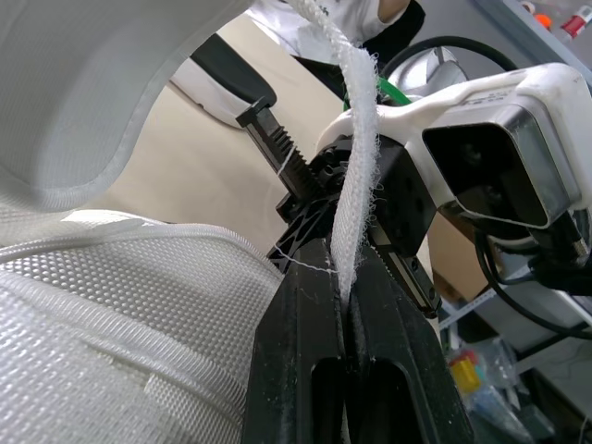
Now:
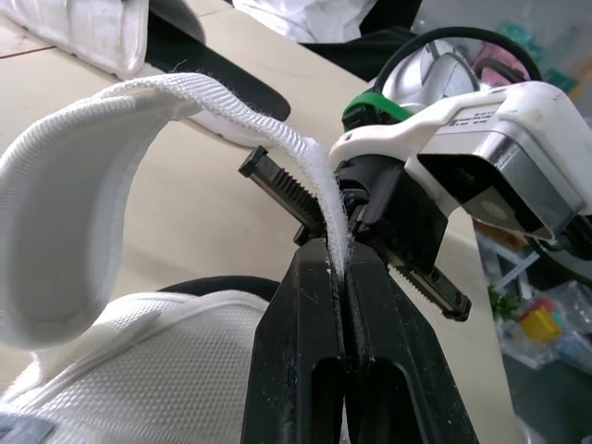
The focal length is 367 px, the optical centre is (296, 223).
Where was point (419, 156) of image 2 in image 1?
[425, 133]
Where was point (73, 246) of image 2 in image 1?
[33, 109]
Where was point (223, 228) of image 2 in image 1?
[192, 190]
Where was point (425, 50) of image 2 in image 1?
[432, 52]
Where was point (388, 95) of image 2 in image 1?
[393, 85]
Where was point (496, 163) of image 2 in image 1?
[512, 133]
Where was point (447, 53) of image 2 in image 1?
[451, 61]
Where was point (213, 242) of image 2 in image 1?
[179, 200]
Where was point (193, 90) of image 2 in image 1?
out of view
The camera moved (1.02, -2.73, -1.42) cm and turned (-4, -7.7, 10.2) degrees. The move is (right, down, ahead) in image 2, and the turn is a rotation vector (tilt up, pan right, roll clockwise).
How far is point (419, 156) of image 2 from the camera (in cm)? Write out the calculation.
In image 1: (425, 133)
Lens distortion: small
Corrected for the turn = (425, 133) rotated by (4, 7.7, -10.2) degrees = (465, 71)
Parallax in y = 71 - 156 = -85 px
Pixels from centre = 71 - 223 = -152 px
Depth = (focal length * move down - pixels from centre * move ahead) / parallax = (367 * (-2.73) - (-152) * (-1.42)) / (-85) = (-1001.91 - 215.84) / (-85) = -1217.75 / (-85) = 14.3 cm
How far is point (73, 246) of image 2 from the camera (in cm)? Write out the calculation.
In image 1: (33, 109)
Lens distortion: small
Corrected for the turn = (33, 109) rotated by (4, 7.7, -10.2) degrees = (81, 133)
Parallax in y = 133 - 246 = -113 px
Pixels from centre = 133 - 223 = -90 px
Depth = (focal length * move down - pixels from centre * move ahead) / parallax = (367 * (-2.73) - (-90) * (-1.42)) / (-113) = (-1001.91 - 127.8) / (-113) = -1129.71 / (-113) = 10.0 cm
